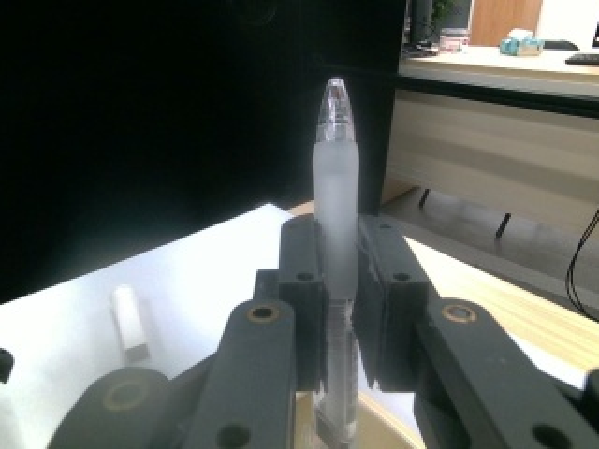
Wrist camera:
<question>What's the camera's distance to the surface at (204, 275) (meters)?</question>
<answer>Maybe 0.471 meters.</answer>
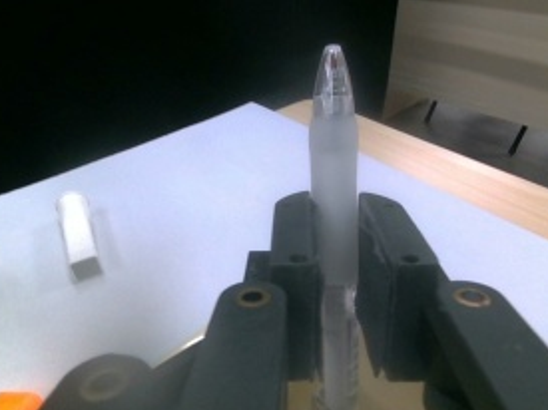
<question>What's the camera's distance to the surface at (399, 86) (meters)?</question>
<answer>Maybe 1.653 meters.</answer>
